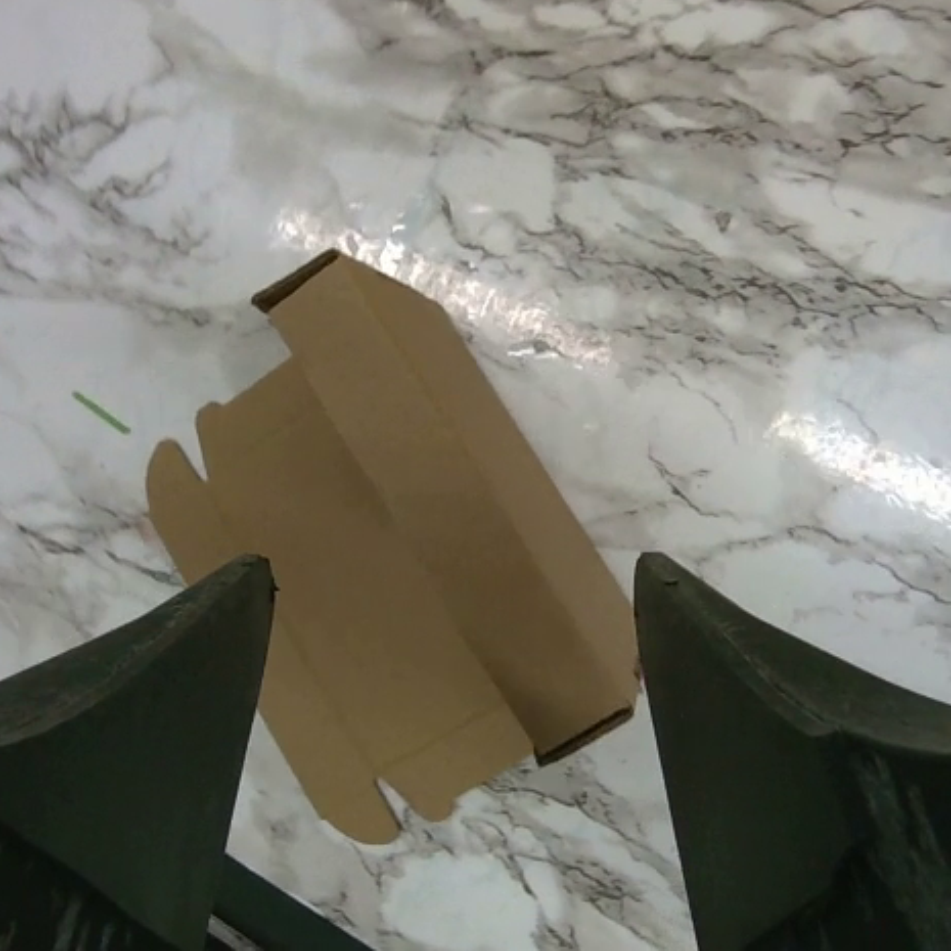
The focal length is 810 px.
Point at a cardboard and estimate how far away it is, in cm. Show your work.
Location: (450, 684)
Edges: (277, 371), (506, 765)
Span in the image = √((506 - 277)² + (765 - 371)²) = 456 px
Actual span ≈ 15.7 cm
Distance = focal length · actual span / span in the image = 810 · 15.7 / 456 = 27.9 cm
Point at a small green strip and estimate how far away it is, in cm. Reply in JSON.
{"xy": [78, 397], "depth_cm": 30.4}
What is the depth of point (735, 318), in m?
0.25
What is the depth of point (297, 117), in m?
0.28
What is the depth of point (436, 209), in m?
0.27
